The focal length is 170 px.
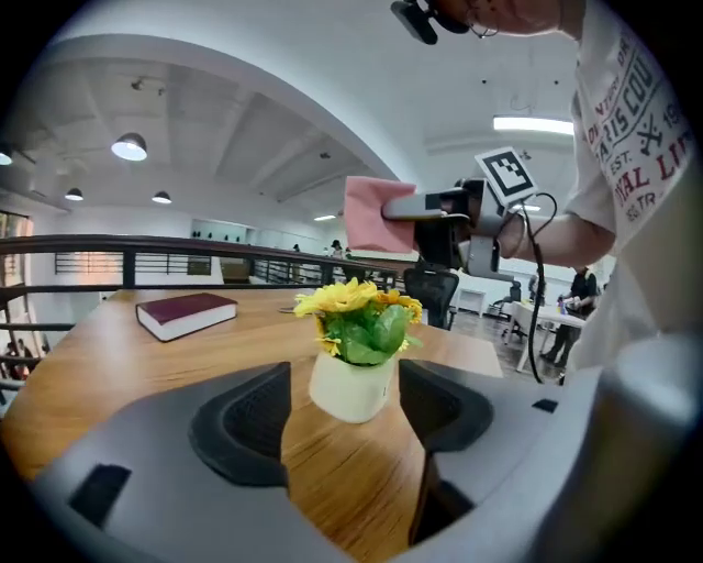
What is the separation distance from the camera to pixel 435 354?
0.36 m

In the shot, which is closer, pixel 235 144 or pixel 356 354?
pixel 356 354

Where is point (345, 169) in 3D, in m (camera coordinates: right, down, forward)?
(-0.073, -2.855, 3.748)

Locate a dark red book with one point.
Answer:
(186, 315)

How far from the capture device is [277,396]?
0.07 metres

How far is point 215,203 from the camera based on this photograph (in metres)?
4.33

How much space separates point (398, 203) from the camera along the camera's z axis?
0.20 metres

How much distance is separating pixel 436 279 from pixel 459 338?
103.9 centimetres

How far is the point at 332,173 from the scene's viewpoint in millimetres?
3960

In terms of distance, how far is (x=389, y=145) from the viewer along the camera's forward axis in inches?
65.92

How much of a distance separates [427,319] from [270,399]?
1701 millimetres

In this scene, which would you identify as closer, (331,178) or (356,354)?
(356,354)

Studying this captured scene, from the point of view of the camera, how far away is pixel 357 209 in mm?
215

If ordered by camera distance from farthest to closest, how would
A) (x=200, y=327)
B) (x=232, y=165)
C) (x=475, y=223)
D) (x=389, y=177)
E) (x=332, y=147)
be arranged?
(x=232, y=165), (x=332, y=147), (x=389, y=177), (x=200, y=327), (x=475, y=223)

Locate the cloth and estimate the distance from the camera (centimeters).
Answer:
[376,214], 21.3 centimeters

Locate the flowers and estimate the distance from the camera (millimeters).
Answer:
[355,302], 177 millimeters

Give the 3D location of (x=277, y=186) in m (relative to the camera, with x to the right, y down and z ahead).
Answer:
(-2.317, -3.136, 4.750)

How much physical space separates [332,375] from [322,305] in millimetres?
81

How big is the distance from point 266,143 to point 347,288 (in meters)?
4.52

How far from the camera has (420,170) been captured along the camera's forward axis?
252.0cm
